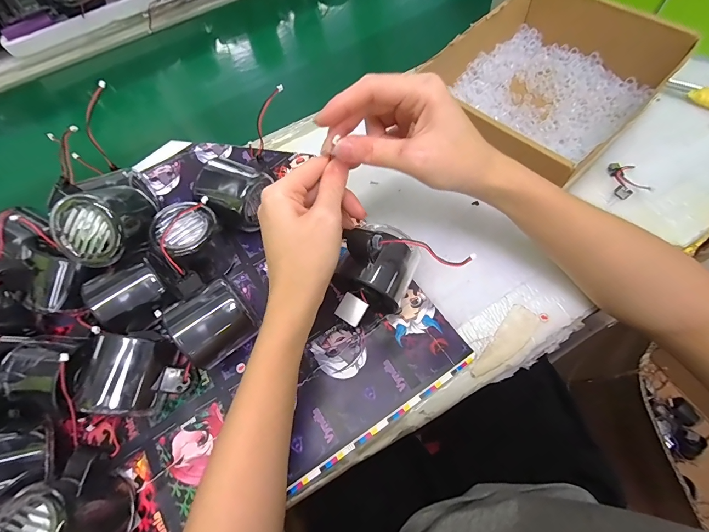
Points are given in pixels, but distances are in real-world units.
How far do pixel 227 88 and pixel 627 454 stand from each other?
943 millimetres

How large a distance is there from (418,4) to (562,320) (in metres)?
0.72

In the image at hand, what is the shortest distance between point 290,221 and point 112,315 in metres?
0.17

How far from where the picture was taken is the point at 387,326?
29.4 centimetres

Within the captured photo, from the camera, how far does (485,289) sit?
299mm

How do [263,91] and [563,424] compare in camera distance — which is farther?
[263,91]

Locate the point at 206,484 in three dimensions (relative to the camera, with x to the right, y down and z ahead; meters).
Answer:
(-0.087, 0.129, 0.205)

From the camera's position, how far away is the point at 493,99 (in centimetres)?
37.9

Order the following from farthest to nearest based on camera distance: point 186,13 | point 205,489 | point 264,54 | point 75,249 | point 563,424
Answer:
point 264,54, point 186,13, point 563,424, point 75,249, point 205,489

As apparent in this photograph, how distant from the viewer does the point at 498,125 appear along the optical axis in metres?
0.28

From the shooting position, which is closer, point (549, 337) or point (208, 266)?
point (549, 337)

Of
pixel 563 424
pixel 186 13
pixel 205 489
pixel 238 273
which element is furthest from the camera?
pixel 186 13

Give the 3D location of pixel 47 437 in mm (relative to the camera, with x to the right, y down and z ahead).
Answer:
(-222, 124, 250)

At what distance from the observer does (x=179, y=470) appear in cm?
25.8

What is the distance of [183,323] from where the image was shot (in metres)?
0.26

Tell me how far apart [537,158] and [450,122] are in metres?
0.10

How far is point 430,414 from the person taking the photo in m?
0.27

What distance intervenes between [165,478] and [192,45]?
69.0 centimetres

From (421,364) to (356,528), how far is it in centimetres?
29.0

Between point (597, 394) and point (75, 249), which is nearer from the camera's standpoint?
point (75, 249)

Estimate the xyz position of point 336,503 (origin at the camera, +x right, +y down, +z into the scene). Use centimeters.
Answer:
(-2.3, 30.4, 44.2)

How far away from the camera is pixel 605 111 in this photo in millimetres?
358

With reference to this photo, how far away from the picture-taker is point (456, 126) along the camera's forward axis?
0.22m
